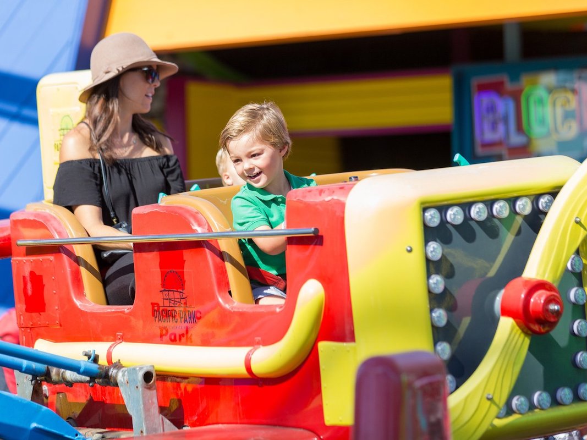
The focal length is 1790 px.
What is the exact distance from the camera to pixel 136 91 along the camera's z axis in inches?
285

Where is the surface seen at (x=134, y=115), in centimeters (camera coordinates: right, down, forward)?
(-68, -45, 770)

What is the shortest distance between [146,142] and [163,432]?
2587 millimetres

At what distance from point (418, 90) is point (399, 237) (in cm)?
1149

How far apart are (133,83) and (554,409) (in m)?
2.98

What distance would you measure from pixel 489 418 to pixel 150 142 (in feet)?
11.0

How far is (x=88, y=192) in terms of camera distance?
265 inches

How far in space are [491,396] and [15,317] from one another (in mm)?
4975

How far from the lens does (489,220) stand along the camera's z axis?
4678 mm

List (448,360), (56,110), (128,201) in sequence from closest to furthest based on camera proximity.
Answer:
(448,360)
(128,201)
(56,110)

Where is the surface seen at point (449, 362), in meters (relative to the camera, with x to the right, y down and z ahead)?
(0.39, 0.36, 4.51)

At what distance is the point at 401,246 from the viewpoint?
4.38 metres

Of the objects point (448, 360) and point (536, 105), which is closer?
point (448, 360)

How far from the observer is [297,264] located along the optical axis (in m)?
4.73

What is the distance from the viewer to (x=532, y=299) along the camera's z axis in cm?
449

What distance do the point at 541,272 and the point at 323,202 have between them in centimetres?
60

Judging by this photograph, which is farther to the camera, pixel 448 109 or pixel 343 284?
pixel 448 109

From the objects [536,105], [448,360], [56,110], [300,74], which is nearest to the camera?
[448,360]

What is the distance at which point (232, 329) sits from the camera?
5120 mm

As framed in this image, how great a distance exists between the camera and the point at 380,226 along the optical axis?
437 cm

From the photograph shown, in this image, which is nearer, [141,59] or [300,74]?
[141,59]

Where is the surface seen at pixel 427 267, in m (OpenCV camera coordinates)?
(0.33, 0.12, 4.46)

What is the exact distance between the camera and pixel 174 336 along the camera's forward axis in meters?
5.46
